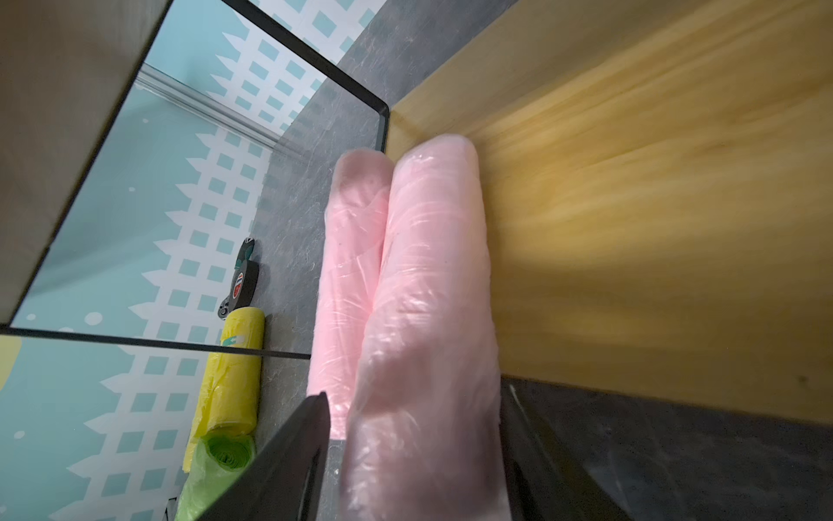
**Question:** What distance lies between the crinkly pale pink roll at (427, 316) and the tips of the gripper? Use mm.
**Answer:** 32

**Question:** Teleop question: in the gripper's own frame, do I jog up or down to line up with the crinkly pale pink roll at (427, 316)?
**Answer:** up

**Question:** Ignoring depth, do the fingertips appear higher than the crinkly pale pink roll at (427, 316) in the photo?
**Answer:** no

